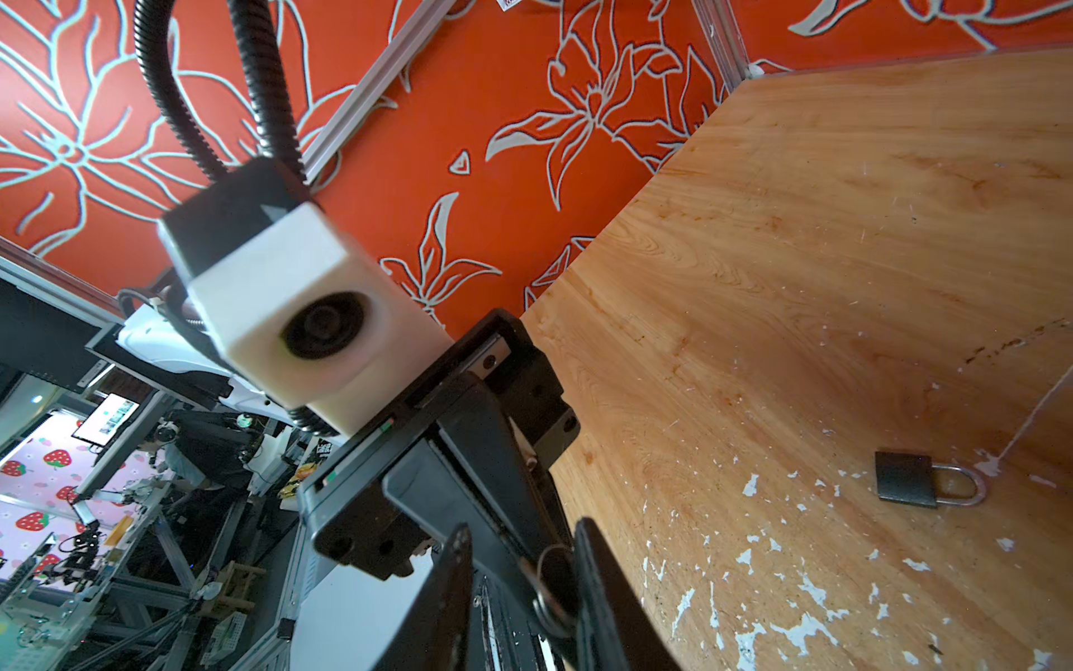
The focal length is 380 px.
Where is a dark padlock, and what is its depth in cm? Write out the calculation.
Position in the image: (903, 471)
Edge pixels: (925, 506), (932, 463)
Size in the image = sqrt((932 - 925)^2 + (506 - 463)^2) = 44 px
Physical size ≈ 2.8 cm
Depth = focal length * physical size / size in the image = 380 * 2.8 / 44 = 24.2 cm
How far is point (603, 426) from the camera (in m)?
0.467
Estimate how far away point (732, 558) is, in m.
0.306
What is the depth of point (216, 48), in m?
0.505
